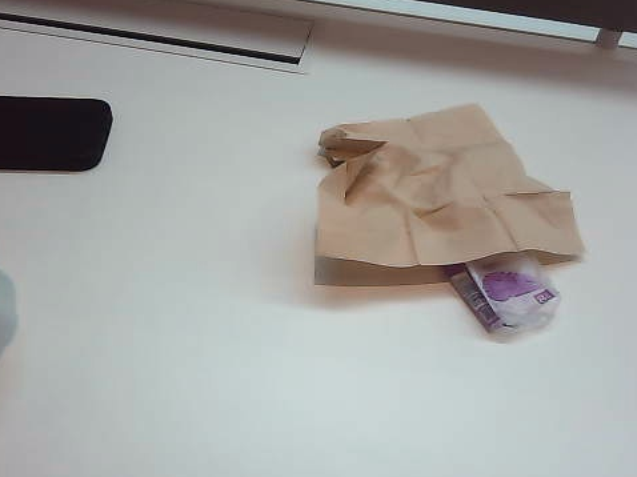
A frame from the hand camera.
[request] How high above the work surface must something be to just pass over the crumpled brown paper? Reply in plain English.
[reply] Measured up from the work surface, the highest point of the crumpled brown paper is at 44 millimetres.
